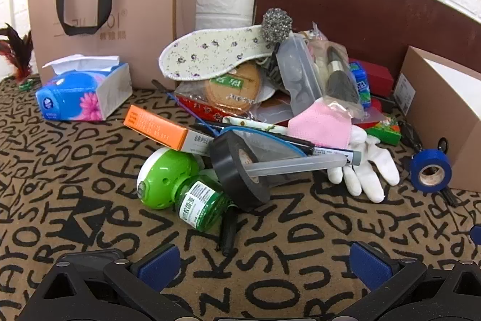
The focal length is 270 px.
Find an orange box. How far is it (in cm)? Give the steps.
Pixel: (155, 127)
Endpoints: (162, 145), (172, 121)
Size in pixels = sqrt((172 - 162)**2 + (145 - 121)**2) = 26 px
Actual size ~ 2.0 cm
Depth = focal length * actual size / size in pixels = 270 * 2.0 / 26 = 20.8 cm
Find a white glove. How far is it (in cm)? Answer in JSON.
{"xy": [366, 167], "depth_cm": 31.3}
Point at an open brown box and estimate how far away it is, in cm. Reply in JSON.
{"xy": [478, 123], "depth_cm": 24.4}
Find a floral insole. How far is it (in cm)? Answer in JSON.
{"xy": [215, 48], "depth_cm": 32.9}
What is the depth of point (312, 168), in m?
0.243
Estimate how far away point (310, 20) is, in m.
0.426
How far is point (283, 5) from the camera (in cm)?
41.0
